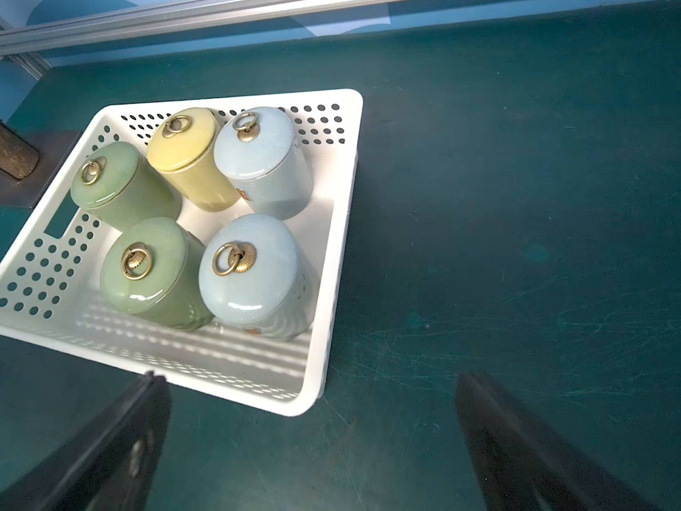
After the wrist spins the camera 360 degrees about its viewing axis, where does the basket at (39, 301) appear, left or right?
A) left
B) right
A
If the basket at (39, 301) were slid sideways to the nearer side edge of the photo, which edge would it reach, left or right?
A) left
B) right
A
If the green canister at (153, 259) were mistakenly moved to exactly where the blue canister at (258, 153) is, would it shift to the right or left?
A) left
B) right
B
